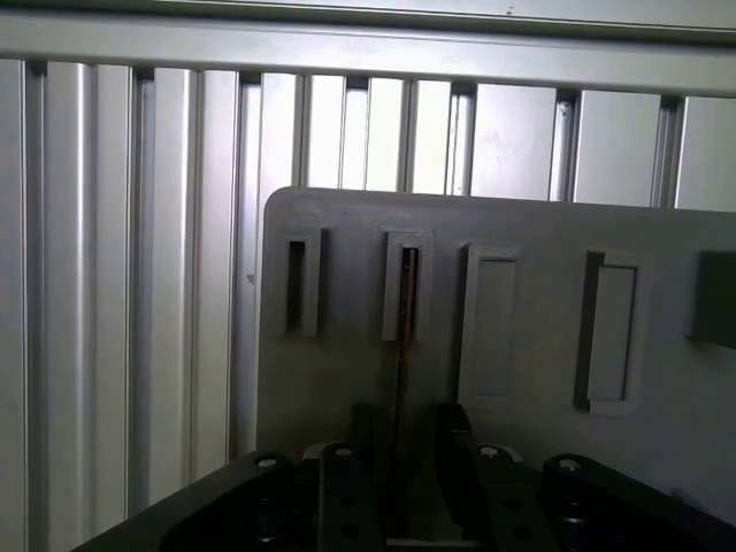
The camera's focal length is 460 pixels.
[request] the spot at pixel (261, 398) further than 0.074 m from cam
Yes or no?
[reply] yes
[request] Point to the grey holder plate, then give the depth in meters. Not visible? Then just say skip.
[reply] (529, 224), 0.163 m
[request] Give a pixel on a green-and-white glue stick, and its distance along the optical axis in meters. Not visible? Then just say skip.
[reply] skip
